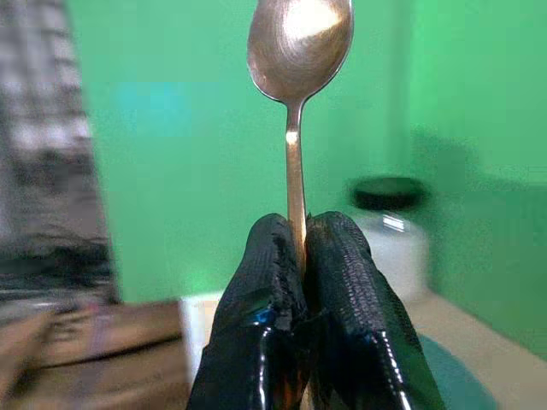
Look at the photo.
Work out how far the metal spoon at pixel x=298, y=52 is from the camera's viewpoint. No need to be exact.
Roughly 12 cm from the viewpoint.
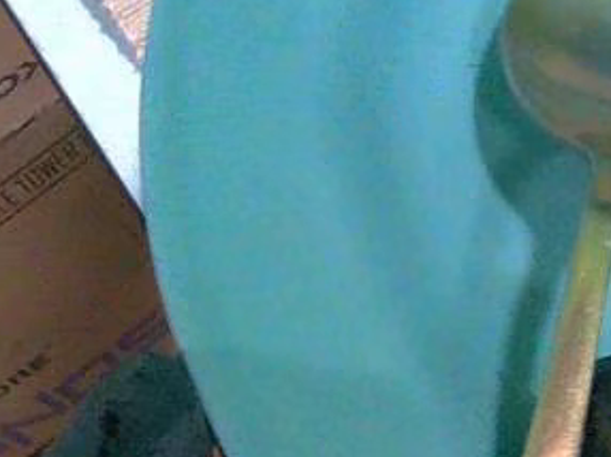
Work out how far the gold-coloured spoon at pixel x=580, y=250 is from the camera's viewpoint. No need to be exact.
Roughly 11 cm from the viewpoint.
